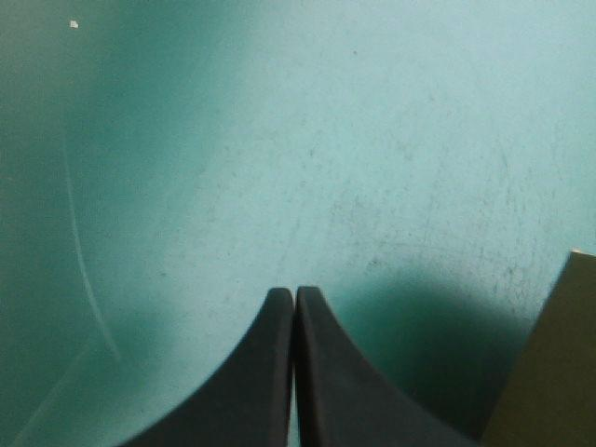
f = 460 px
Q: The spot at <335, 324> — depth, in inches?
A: Estimated at 3.7 in.
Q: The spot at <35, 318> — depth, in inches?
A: Estimated at 8.6 in.
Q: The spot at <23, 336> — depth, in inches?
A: Estimated at 8.5 in.
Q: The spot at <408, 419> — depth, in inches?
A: Estimated at 2.5 in.
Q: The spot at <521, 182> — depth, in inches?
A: Estimated at 15.1 in.
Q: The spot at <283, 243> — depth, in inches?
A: Estimated at 11.1 in.
